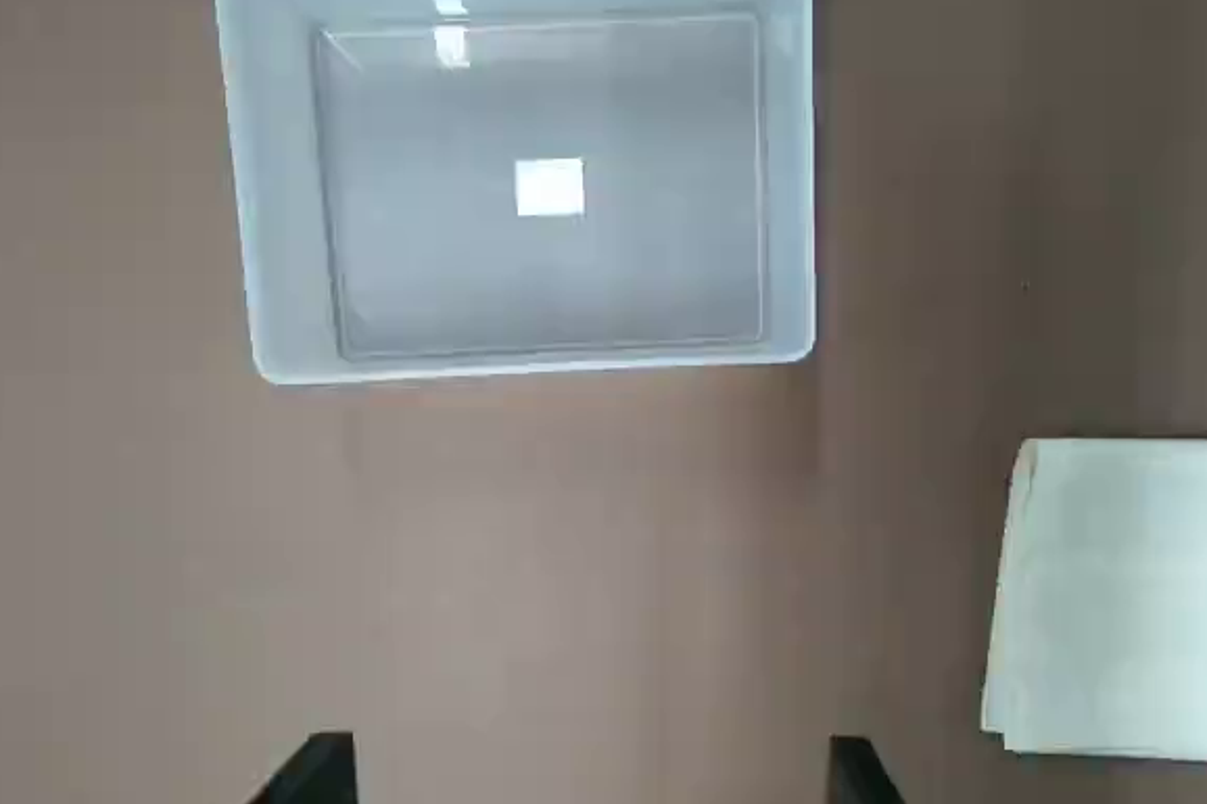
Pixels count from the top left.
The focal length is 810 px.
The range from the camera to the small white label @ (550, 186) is 54.7 cm.
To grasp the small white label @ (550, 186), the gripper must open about 4.5 cm.
